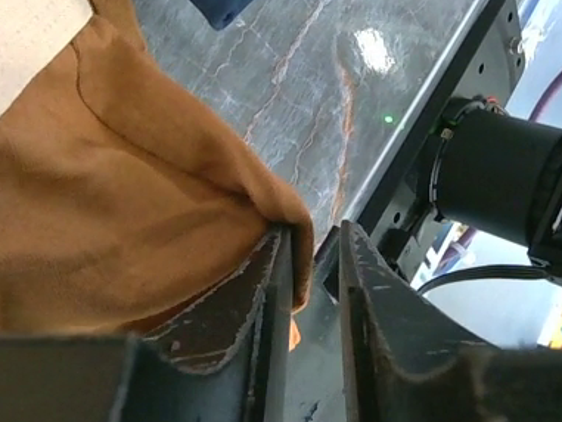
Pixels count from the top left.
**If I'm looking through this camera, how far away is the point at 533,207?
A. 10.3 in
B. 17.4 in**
A

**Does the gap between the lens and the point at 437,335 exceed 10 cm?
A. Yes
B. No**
B

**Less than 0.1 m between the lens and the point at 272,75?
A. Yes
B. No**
B

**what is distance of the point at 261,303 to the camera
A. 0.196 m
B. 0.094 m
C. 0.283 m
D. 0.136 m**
B

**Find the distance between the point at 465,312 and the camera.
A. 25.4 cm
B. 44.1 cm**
B

